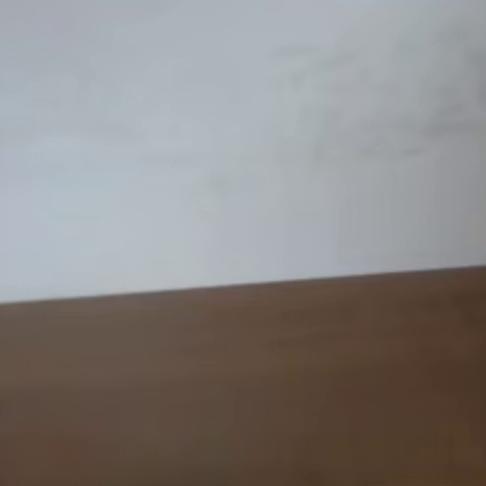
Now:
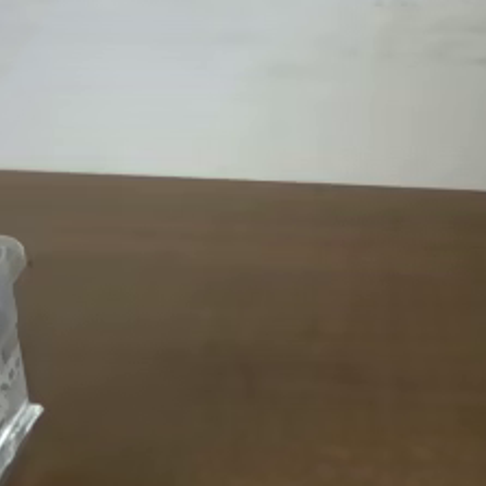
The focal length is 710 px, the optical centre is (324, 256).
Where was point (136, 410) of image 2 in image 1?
out of view
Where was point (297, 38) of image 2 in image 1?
[234, 152]
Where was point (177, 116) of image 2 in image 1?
[130, 237]
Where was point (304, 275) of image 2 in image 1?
[264, 381]
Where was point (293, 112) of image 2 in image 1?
[239, 220]
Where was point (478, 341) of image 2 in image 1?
[434, 427]
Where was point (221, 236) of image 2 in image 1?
[182, 351]
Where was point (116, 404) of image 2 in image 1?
out of view
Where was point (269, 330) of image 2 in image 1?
[234, 442]
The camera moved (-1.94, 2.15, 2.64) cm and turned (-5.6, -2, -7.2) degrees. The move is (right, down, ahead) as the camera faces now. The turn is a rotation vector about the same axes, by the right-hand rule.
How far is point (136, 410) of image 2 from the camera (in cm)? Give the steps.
In image 1: out of view, so can't triangulate
Depth by eye ≈ 36.7 cm
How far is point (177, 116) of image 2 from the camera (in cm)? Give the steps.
In image 1: (130, 237)
Lens distortion: small
With the camera's turn undone = (130, 237) rotated by (5.6, 2, 7.2) degrees = (163, 145)
Disparity in y = 145 - 116 = 29 px
Pixels from centre = 145 - 256 = -111 px
Depth = (focal length × move down - pixels from centre × move ahead) / disparity = (710 × 2.15 - (-111) × 2.64) / 29 = (1526.5 - (-293.04)) / 29 = 1819.54 / 29 = 62.7 cm
